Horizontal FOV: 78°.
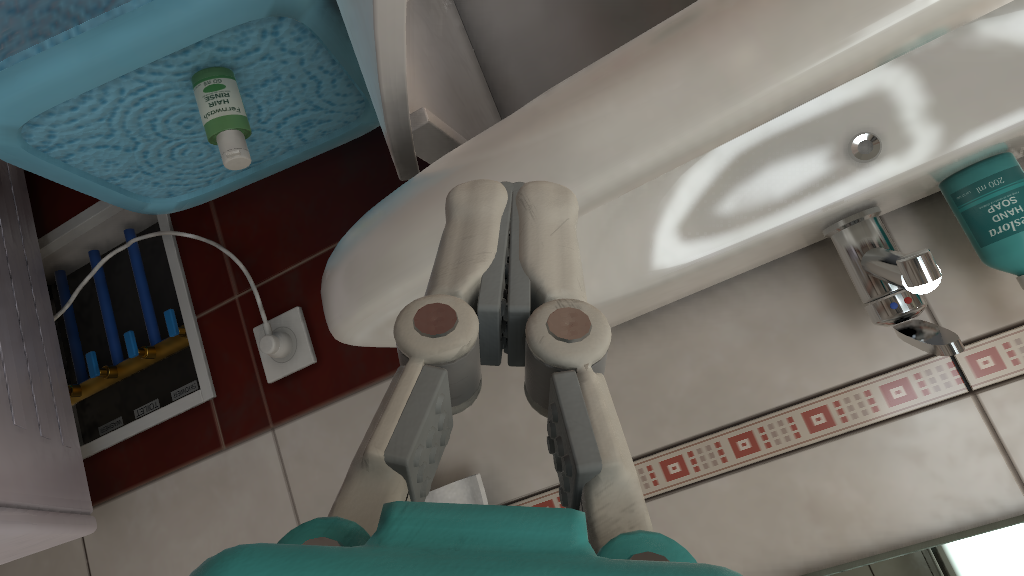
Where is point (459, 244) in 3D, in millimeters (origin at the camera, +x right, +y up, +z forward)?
(-9, 7, 109)

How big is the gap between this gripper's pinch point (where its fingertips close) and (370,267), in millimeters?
198

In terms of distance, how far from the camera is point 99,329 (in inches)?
46.05

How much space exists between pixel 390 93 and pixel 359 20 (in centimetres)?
3.9

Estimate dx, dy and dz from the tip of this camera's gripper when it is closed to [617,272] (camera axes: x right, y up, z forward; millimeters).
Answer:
(96, 6, 455)

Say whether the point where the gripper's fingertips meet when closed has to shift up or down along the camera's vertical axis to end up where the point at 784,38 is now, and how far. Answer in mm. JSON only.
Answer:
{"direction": "up", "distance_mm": 82}

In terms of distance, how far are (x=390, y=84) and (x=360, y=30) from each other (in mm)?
34

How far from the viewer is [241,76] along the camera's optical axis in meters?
0.601

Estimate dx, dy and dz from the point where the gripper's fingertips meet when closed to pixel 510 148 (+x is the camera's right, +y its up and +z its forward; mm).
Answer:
(0, 53, 157)

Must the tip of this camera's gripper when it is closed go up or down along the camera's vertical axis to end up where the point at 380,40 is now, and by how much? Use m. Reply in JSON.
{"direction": "up", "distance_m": 0.111}

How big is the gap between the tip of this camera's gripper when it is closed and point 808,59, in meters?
0.164

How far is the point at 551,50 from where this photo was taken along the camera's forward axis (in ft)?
2.589

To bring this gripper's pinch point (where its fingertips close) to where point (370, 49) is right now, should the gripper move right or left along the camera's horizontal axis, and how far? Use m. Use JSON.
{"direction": "left", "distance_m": 0.073}

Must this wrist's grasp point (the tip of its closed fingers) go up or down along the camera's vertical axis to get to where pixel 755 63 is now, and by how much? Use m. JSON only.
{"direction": "up", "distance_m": 0.074}

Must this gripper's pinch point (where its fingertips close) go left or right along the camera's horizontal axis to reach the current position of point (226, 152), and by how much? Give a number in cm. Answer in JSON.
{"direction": "left", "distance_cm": 24.7}

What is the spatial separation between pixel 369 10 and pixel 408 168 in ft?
0.504

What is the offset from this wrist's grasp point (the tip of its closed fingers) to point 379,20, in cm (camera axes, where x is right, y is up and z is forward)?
(-6.1, 11.5, 17.2)

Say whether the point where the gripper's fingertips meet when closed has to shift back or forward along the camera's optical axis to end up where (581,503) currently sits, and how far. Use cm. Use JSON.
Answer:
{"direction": "back", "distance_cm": 3.6}

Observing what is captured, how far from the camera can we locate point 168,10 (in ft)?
1.673

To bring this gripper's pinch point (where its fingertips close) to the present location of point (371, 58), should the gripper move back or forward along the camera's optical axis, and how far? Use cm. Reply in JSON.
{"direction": "forward", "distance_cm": 21.6}
